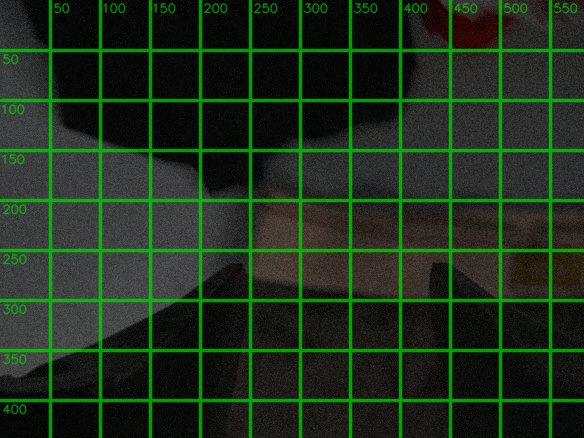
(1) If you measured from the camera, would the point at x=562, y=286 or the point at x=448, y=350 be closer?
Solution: the point at x=448, y=350
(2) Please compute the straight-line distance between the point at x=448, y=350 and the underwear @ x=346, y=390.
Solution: approximately 129 millimeters
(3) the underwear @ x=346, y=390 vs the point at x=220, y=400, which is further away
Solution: the underwear @ x=346, y=390
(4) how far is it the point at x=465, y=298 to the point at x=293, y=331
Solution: approximately 125 millimeters
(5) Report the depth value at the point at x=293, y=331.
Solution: approximately 223 millimeters
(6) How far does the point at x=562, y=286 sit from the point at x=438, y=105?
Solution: approximately 126 millimeters
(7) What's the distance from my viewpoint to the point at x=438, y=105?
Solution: approximately 224 millimeters
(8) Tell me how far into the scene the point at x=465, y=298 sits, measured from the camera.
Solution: approximately 109 millimeters
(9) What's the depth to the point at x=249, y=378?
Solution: approximately 221 millimeters
